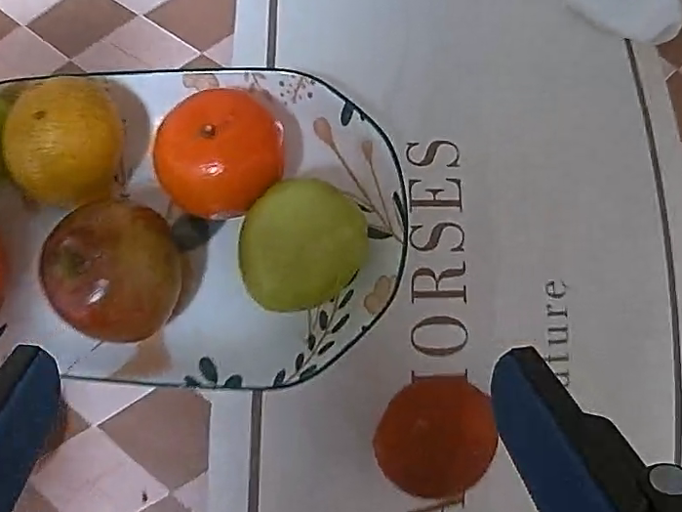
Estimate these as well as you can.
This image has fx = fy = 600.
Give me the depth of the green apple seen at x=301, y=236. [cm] Roughly 24.0 cm
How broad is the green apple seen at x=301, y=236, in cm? Roughly 5.6 cm
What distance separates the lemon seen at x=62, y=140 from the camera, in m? Roughly 0.261 m
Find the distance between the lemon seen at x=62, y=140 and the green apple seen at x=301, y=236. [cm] Roughly 11.6 cm
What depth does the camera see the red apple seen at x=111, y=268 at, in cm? Roughly 23.7 cm
